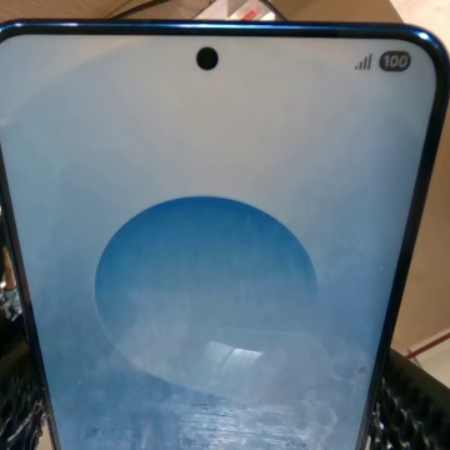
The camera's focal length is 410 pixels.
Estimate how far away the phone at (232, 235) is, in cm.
8.0
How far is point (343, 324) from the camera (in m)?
0.086
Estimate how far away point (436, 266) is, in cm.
90.1
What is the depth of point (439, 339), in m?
2.881
